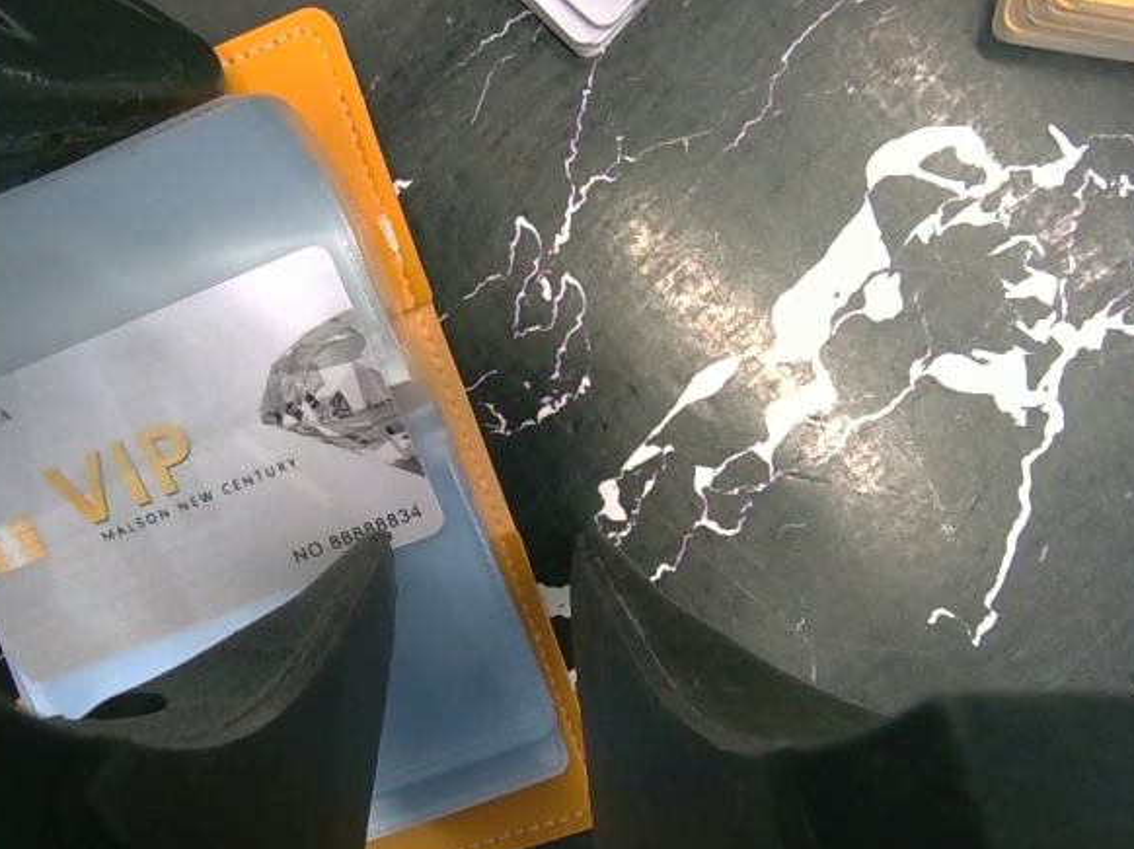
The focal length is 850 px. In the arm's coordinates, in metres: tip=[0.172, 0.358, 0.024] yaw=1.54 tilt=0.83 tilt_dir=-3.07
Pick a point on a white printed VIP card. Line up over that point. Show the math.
White printed VIP card: pixel (147, 481)
Where the gripper would land: (480, 548)
Offset right in the picture ≈ -0.058 m
Offset up in the picture ≈ 0.012 m
Picture right, in the arm's axes = (cos(yaw), sin(yaw)) = (cos(1.54), sin(1.54)) = (0.031, 1.000)
Picture up, in the arm's axes = (-sin(yaw), cos(yaw)) = (-1.000, 0.031)
Move = offset right * picture right + offset up * picture up = -0.058 * (0.031, 1.000) + 0.012 * (-1.000, 0.031) = (-0.014, -0.058) m
New position = tip + move = (0.172, 0.358) + (-0.014, -0.058) = (0.158, 0.300) m
Length of the move = sqrt((-0.014)^2 + (-0.058)^2) = 0.060 m
Already lined up (within 0.02 m)? 0.060 >= 0.02, so no
